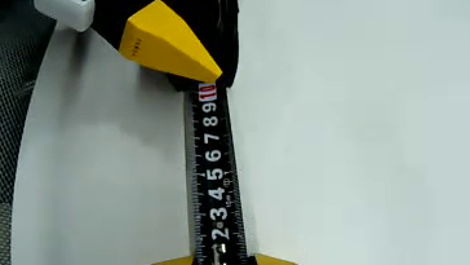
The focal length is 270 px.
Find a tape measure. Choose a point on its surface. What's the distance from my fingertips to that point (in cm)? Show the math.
Where the fingertips would meet: pixel (232, 245), depth: about 12.5 cm
Tape measure: pixel (218, 237), depth: about 10.8 cm
Forward = object depth - fingertip depth = 10.8 - 12.5 = -1.7 cm
Right of the fingertips: about -0.6 cm
Down from the fingertips: about -1.2 cm
Total distance = sqrt(forward^2 + right^2 + down^2) = sqrt((-1.7)^2 + (-0.6)^2 + (-1.2)^2) = 2.2 cm
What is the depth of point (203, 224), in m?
0.112
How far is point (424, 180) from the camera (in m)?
0.134
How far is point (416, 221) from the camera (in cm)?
12.3
